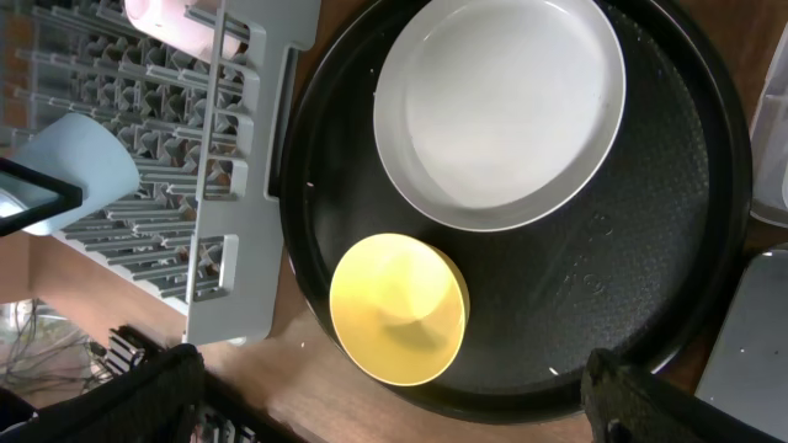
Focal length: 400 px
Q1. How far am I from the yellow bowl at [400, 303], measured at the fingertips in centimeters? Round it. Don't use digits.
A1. Twenty-seven centimetres

